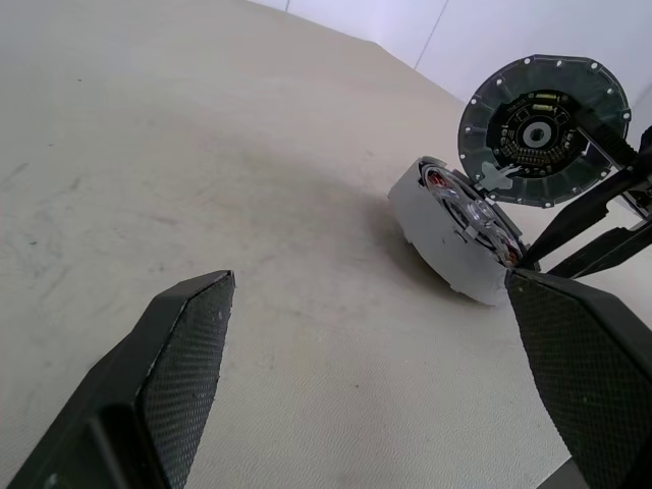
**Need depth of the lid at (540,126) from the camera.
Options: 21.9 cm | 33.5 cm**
21.9 cm

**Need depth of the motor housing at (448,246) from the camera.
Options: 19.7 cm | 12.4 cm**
19.7 cm

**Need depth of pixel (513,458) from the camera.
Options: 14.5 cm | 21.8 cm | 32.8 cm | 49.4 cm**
14.5 cm

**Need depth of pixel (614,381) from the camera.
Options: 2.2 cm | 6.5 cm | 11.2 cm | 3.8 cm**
6.5 cm

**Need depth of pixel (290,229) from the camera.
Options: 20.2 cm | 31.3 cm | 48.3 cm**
20.2 cm

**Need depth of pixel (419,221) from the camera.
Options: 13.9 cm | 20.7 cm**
20.7 cm

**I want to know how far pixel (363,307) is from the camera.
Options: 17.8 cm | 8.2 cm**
17.8 cm

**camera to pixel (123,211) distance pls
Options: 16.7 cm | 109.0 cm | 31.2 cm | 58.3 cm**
16.7 cm

